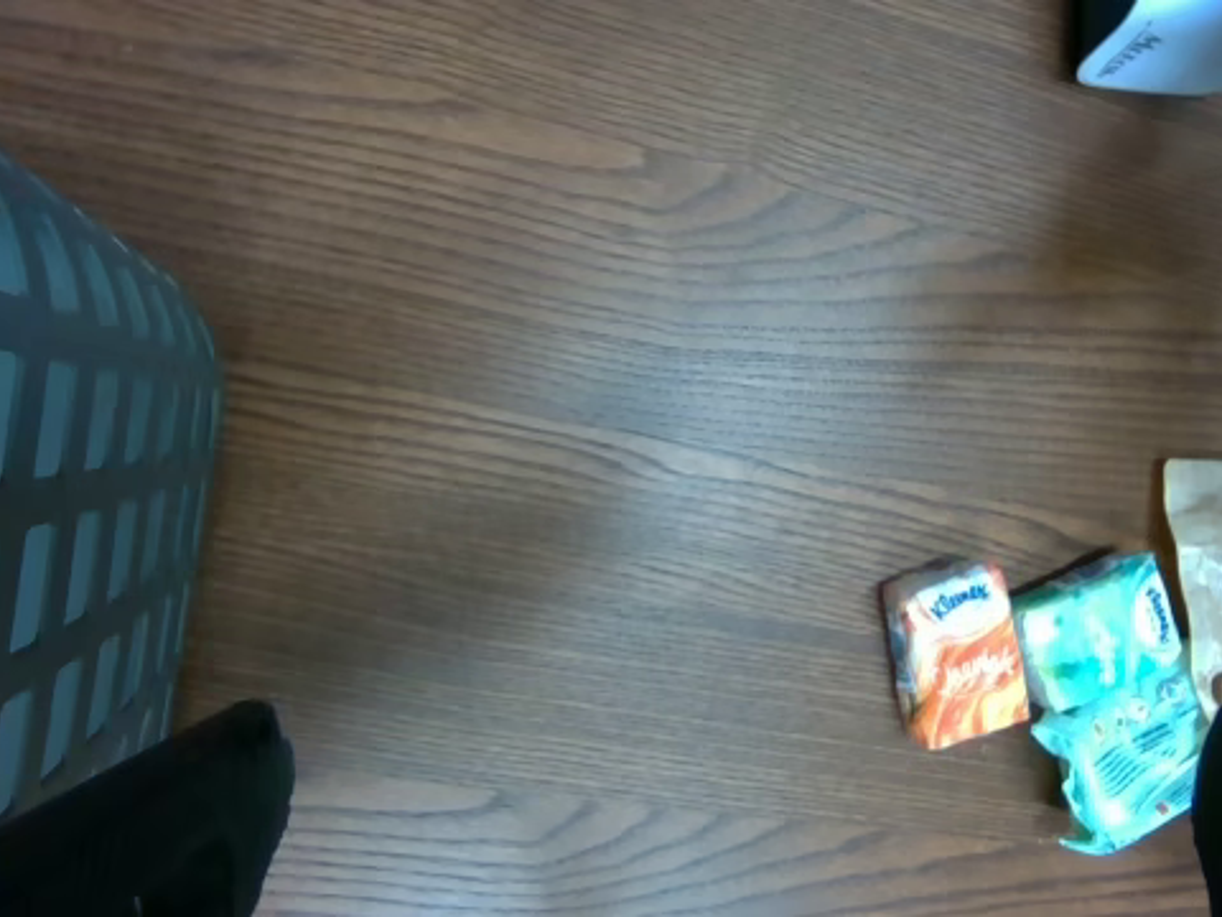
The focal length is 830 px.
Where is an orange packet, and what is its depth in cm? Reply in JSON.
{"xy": [953, 645], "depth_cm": 36.1}
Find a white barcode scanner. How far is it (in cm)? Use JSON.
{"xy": [1164, 47], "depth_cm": 36.6}
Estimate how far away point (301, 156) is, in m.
0.33
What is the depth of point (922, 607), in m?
0.36
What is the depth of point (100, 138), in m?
0.32
